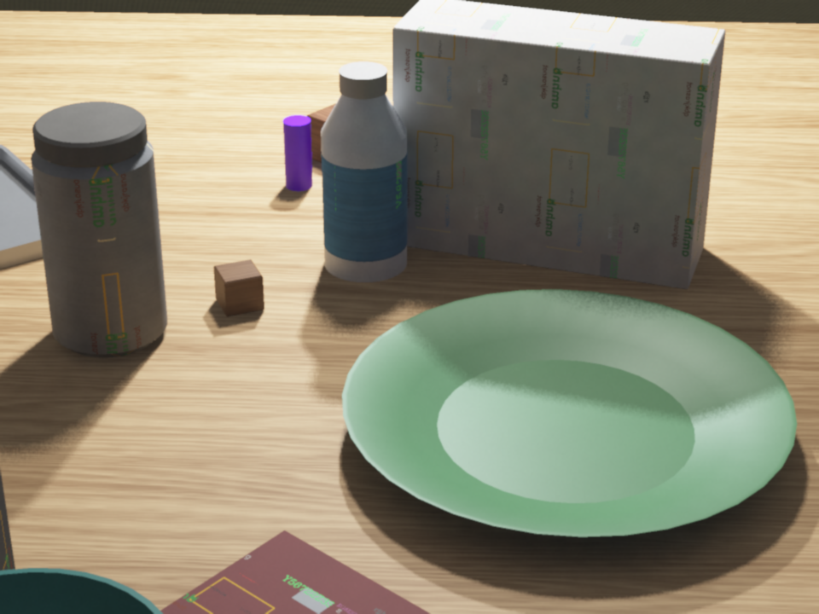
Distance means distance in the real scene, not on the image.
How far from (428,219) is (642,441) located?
0.852 ft

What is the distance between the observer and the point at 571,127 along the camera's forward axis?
3.340 ft

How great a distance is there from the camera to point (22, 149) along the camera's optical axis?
1.24 meters

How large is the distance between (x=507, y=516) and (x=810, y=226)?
422 mm

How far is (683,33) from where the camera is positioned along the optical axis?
1015 mm

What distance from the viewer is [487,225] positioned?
107.0 centimetres

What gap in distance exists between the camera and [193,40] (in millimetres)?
1443

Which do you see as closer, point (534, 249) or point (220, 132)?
point (534, 249)

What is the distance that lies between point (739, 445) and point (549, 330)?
15.4cm

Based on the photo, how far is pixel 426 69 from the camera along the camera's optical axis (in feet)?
3.38

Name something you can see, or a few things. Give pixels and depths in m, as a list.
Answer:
- plate [569, 413]: 0.914 m
- box [558, 137]: 1.024 m

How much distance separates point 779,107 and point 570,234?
0.34 m

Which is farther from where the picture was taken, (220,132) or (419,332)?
(220,132)

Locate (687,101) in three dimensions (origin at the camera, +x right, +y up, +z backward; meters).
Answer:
(0.168, 0.124, -0.986)

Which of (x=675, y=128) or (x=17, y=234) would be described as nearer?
(x=675, y=128)

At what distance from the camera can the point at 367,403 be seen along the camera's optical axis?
896mm

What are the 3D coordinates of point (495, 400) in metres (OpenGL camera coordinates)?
(0.049, -0.053, -0.925)

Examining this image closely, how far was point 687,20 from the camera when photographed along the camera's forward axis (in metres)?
3.65
